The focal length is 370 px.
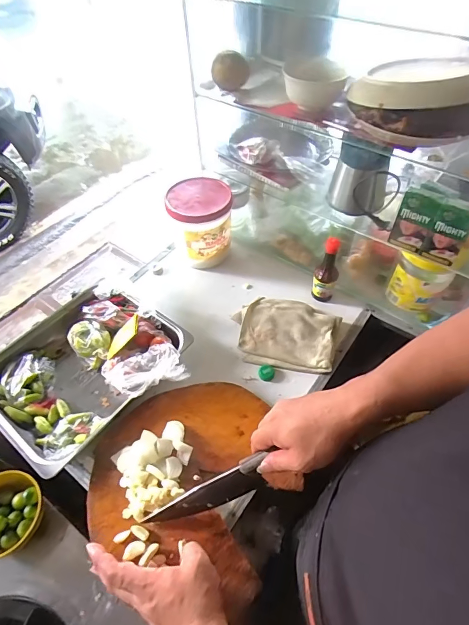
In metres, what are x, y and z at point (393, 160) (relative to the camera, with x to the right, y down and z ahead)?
(0.243, -0.232, 0.567)

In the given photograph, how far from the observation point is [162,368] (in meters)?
0.614

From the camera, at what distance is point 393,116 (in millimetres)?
518

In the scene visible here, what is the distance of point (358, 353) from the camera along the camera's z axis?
869 millimetres

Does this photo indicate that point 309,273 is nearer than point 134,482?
No

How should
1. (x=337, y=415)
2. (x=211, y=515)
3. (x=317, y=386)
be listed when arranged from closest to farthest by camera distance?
(x=337, y=415)
(x=211, y=515)
(x=317, y=386)

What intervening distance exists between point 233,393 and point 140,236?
2031 millimetres

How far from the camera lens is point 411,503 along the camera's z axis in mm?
271

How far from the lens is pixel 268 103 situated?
68.7 cm

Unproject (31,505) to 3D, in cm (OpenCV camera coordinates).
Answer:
(-30.6, 29.1, 55.9)

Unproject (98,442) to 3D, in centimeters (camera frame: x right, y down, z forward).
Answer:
(-21.6, 20.5, 58.5)

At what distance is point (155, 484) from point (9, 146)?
2.523m

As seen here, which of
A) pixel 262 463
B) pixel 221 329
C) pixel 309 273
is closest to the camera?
pixel 262 463

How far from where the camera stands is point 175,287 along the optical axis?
81.7 centimetres

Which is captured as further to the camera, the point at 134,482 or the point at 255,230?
the point at 255,230

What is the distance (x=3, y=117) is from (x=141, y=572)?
2.632m

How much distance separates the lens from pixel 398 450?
0.315m

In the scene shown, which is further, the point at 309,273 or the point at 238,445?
the point at 309,273

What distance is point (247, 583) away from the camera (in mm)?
488

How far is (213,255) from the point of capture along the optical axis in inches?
32.38

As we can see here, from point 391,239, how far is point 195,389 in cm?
43.3

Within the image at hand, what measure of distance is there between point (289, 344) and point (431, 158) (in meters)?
0.382

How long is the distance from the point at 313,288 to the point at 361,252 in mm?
120
